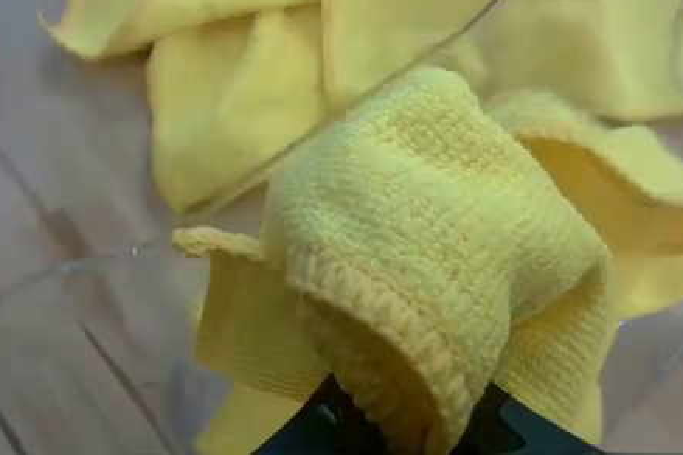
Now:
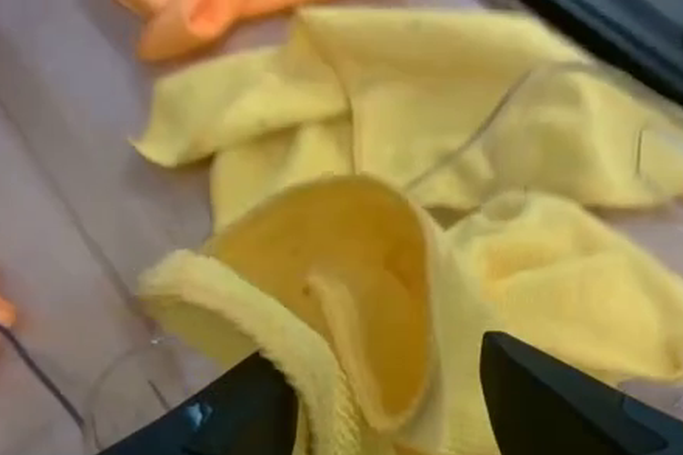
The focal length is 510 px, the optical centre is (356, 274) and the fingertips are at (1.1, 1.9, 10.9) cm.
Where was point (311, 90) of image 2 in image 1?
out of view
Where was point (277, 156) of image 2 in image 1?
[231, 48]
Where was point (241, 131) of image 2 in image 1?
[184, 16]
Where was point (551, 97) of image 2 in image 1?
out of view
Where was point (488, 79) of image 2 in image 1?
out of view
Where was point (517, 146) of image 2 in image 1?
[519, 42]
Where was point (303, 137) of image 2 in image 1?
[262, 26]
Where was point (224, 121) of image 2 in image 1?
[162, 4]
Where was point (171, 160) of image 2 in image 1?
[96, 51]
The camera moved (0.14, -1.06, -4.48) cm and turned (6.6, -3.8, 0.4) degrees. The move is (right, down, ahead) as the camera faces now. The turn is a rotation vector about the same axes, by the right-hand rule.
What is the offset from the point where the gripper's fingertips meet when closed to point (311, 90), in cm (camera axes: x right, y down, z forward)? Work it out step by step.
Match in image 1: out of view, so can't triangulate
Depth ≈ 33.2 cm
Right of the camera = (x - centre x) * depth / focal length = (311 - 356) * 33.2 / 510 = -2.9 cm
Down from the camera = (y - centre y) * depth / focal length = (90 - 274) * 33.2 / 510 = -12.0 cm
From the fingertips = (right, down, depth) - fingertips = (-2.9, -12.0, 33.2) - (1.1, 1.9, 10.9) = (-4.0, -13.9, 22.3) cm
If I closed now, would that point be between the fingertips? no
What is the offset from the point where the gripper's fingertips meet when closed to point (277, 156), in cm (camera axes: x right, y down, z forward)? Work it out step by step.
Match in image 1: (231, 48)
Lens distortion: small
Corrected for the turn = (231, 48) rotated by (-6.6, 3.8, -0.4) degrees = (270, 118)
Shift in y = 118 - 156 = -38 px
Pixels from centre = 118 - 274 = -156 px
Depth = (focal length * move down - pixels from centre * move ahead) / shift = (510 * (-1.06) - (-156) * (-4.48)) / (-38) = (-540.6 - 698.88) / (-38) = -1239.48 / (-38) = 32.6 cm
Right of the camera = (x - centre x) * depth / focal length = (277 - 356) * 32.6 / 510 = -5.0 cm
Down from the camera = (y - centre y) * depth / focal length = (156 - 274) * 32.6 / 510 = -7.5 cm
From the fingertips = (right, down, depth) - fingertips = (-5.0, -7.5, 32.6) - (1.1, 1.9, 10.9) = (-6.1, -9.4, 21.7) cm
If I closed now, would that point be between the fingertips? no
